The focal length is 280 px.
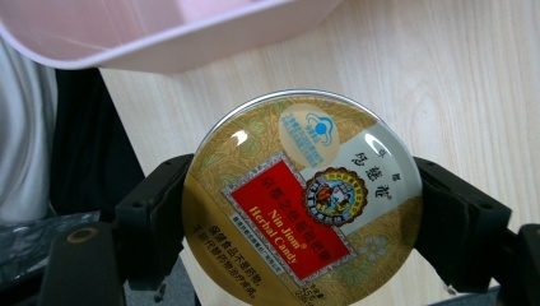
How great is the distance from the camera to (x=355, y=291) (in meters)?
0.074

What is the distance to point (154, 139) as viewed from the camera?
0.780ft

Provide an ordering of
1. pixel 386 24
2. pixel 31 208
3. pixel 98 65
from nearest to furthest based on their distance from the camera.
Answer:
pixel 98 65
pixel 386 24
pixel 31 208

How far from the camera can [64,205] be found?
1.050 feet

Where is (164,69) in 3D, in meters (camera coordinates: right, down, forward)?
(-0.074, -0.058, 0.194)

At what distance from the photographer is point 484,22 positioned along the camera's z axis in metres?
0.228

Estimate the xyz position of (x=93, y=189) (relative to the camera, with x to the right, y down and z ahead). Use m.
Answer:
(-0.205, 0.043, 0.321)

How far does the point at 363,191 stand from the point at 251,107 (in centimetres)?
3.4

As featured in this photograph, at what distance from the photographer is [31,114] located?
0.859 ft

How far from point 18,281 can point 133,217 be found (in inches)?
12.38

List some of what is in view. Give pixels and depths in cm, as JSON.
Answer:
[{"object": "tin", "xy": [299, 191], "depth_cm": 6.8}]

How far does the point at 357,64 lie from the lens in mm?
231

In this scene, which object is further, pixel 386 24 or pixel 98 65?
pixel 386 24

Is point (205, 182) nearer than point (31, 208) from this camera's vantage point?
Yes

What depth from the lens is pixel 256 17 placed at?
11.1 cm

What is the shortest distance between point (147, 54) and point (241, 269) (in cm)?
10.0

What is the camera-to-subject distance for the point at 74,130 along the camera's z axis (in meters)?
0.296

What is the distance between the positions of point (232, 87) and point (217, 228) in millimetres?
177
